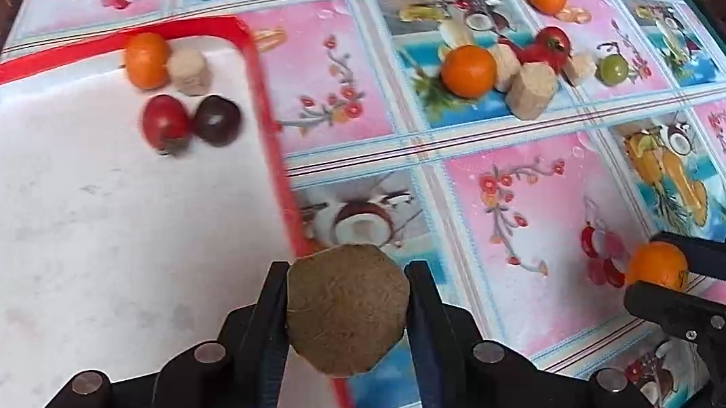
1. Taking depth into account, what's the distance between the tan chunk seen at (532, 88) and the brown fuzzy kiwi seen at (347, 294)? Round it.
20 centimeters
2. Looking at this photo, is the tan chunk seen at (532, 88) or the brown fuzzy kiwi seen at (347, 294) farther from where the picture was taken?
the tan chunk
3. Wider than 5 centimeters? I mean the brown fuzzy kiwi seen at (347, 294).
no
